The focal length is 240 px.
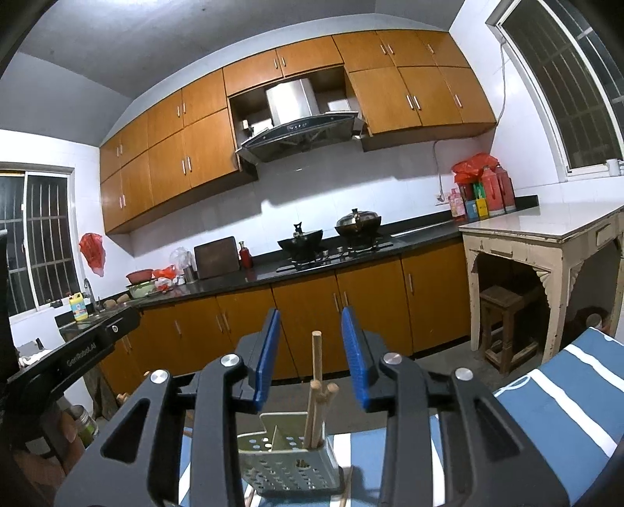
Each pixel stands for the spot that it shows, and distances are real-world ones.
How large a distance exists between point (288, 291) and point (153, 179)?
1462mm

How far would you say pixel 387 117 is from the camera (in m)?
1.385

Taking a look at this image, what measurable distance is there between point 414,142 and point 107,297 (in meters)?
3.120

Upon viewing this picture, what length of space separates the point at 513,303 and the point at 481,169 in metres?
1.117

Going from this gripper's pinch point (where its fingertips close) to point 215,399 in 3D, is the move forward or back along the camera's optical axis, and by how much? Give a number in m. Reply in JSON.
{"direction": "back", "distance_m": 0.070}

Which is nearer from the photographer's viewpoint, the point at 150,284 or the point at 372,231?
the point at 372,231

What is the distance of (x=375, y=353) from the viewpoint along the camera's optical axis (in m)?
0.085

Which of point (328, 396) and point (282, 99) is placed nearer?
point (328, 396)

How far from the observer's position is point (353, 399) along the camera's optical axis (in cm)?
117.2

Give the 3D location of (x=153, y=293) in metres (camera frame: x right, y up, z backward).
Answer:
(-1.462, -0.368, -1.852)

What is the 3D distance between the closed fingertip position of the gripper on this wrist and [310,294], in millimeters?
1257

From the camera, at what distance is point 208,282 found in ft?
5.750

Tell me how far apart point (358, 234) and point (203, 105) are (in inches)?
61.35

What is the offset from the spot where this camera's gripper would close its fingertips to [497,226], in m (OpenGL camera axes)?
(0.875, 0.161, -0.756)

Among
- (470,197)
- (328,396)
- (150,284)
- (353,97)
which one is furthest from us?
(150,284)

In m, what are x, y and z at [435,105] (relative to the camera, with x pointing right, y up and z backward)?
(0.897, 1.067, -1.328)

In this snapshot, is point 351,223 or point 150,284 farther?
point 150,284

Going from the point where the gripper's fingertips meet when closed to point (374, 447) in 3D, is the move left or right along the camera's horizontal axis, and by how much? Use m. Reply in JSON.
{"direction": "right", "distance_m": 0.100}

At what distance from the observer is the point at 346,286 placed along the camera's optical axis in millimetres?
1343

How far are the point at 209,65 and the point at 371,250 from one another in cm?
205.4

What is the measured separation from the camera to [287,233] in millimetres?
1924

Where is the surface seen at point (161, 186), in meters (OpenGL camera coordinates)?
(-1.209, 0.536, -1.617)

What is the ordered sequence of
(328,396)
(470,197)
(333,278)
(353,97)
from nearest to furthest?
1. (328,396)
2. (333,278)
3. (353,97)
4. (470,197)

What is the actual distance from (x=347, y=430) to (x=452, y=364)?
2.454ft

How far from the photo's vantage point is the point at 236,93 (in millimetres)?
1474

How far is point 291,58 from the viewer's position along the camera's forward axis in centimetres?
138.7

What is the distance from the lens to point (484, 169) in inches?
53.89
